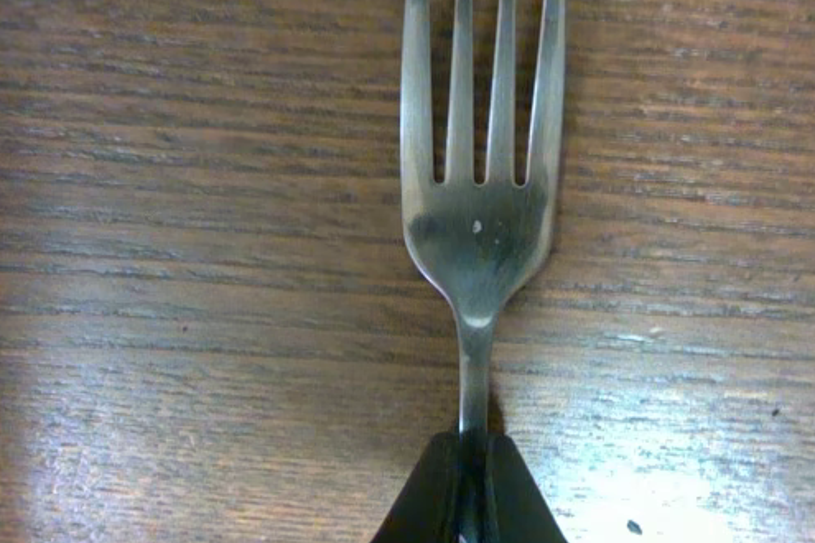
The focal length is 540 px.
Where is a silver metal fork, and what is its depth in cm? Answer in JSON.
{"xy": [478, 224], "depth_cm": 8.6}
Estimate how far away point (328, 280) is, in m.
0.090
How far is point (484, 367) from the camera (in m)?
0.093
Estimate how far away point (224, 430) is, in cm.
9.7
